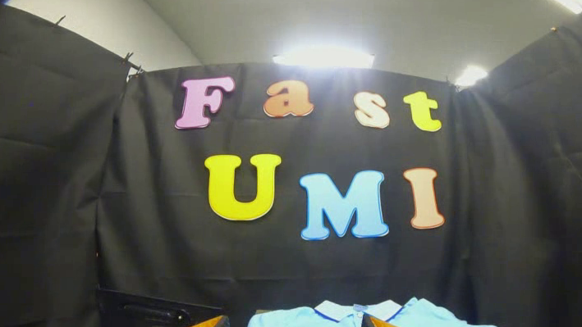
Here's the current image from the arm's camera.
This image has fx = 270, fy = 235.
Q1. Quick check: how far is the dark raised panel near (144,318) from the spot at pixel (303,250)? Answer in mm. Roughly is fine. Number only.
A1. 688

